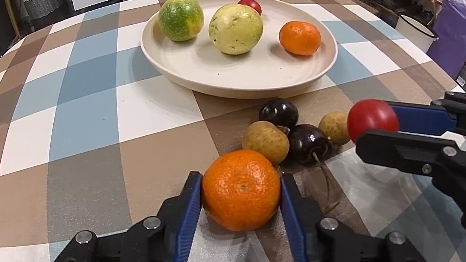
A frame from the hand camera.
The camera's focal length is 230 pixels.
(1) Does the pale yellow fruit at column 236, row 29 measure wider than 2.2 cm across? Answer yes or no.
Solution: Yes
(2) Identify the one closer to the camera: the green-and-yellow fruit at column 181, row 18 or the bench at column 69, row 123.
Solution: The bench
